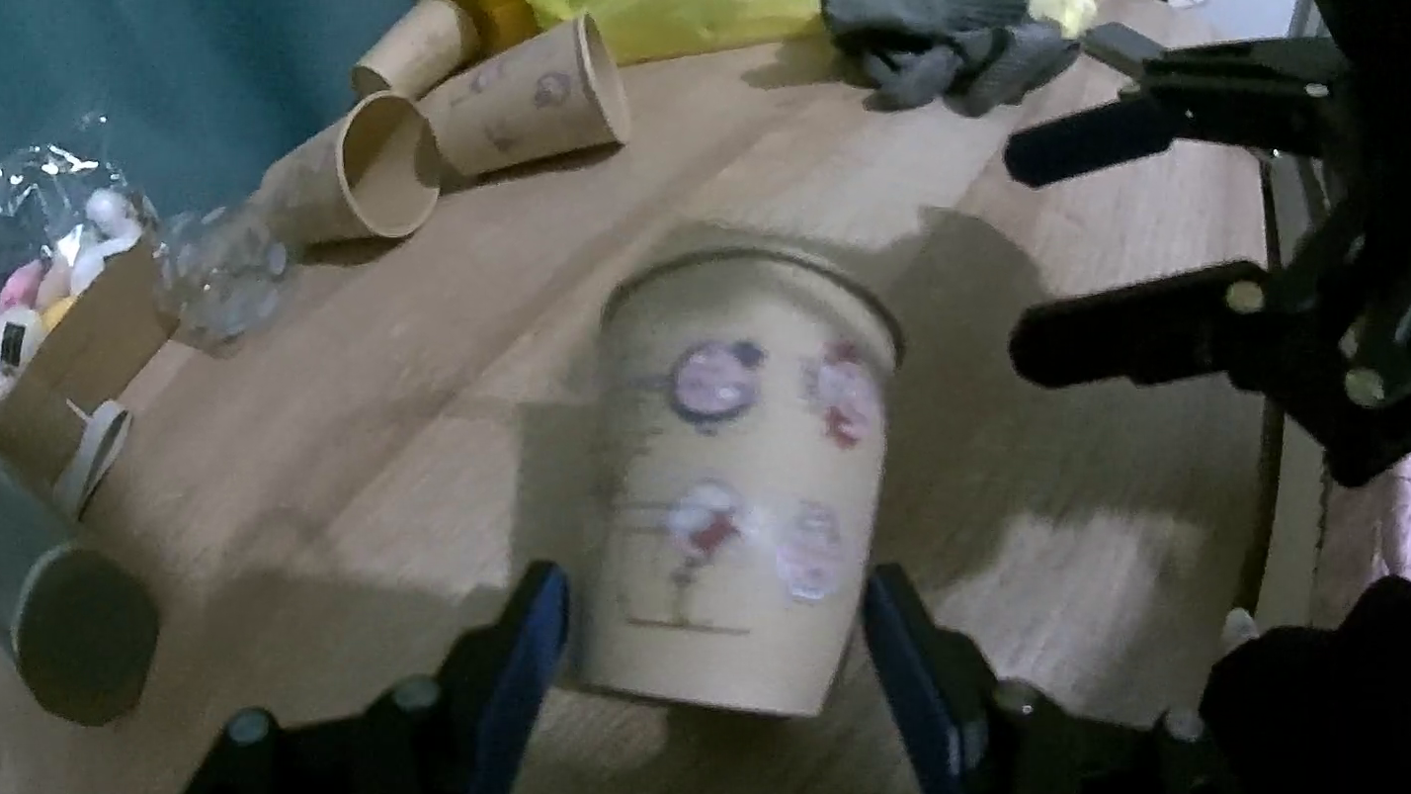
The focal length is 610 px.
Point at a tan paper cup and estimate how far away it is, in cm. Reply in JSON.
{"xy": [738, 480], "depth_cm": 9.9}
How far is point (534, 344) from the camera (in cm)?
20.3
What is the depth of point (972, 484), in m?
0.156
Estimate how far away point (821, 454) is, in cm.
10.4
